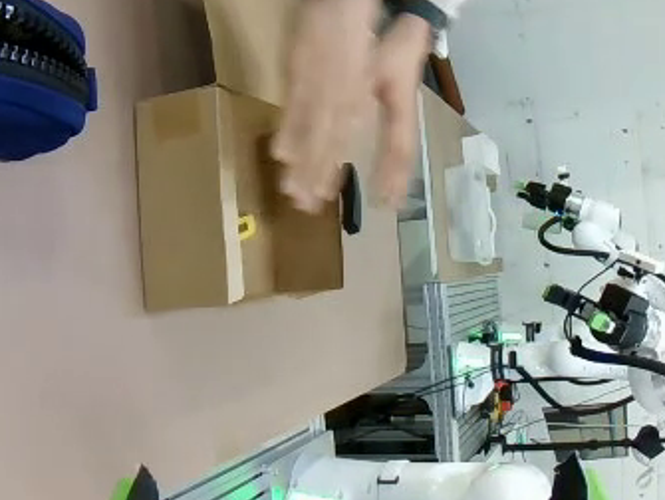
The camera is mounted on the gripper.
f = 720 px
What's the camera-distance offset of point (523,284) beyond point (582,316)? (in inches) about 95.5 inches
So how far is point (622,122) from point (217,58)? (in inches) about 124.2 inches
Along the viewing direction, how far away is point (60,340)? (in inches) about 19.8 inches
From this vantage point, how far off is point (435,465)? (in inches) about 41.4 inches
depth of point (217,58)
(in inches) about 22.8 inches
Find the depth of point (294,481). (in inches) about 42.1 inches
